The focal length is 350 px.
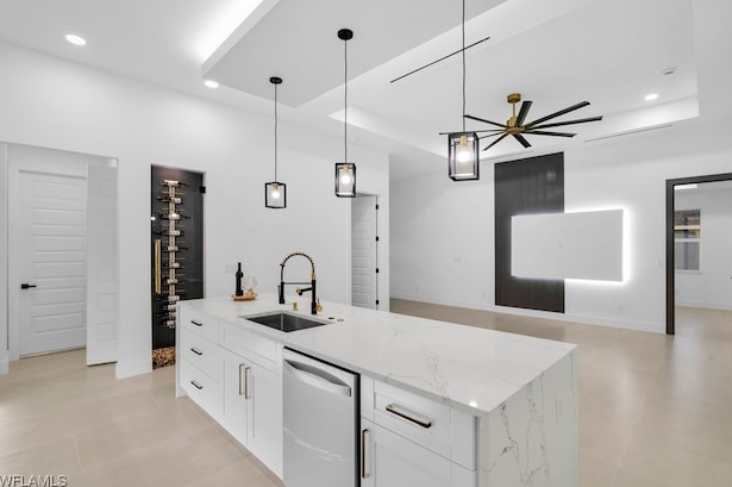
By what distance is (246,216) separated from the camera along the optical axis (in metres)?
4.58

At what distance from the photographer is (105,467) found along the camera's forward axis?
218 cm

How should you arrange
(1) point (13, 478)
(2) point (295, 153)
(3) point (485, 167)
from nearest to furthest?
1. (1) point (13, 478)
2. (2) point (295, 153)
3. (3) point (485, 167)

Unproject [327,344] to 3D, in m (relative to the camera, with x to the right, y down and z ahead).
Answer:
(-0.19, 0.51, 1.76)

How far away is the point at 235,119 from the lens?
4535 millimetres

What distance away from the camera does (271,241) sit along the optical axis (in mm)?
4841

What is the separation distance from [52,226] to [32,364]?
1620mm

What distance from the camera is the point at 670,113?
4854 millimetres

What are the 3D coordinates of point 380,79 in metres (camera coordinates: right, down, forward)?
(0.16, -1.86, 3.97)

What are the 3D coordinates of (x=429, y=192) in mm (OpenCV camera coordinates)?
(1480, -1203, 8254)

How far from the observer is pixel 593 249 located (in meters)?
5.87

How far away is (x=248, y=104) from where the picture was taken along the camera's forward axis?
14.5ft

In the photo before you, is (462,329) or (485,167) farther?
(485,167)

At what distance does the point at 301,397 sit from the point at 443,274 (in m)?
6.60

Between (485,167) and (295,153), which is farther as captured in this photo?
(485,167)

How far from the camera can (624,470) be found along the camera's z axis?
83.7 inches

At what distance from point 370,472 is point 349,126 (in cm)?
463

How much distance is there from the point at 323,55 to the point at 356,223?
4.14 m

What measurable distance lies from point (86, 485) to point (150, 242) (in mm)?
2436

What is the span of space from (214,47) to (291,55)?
87 cm

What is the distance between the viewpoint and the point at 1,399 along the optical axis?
305 centimetres

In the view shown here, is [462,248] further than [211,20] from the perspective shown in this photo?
Yes

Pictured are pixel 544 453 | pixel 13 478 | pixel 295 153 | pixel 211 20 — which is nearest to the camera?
pixel 544 453
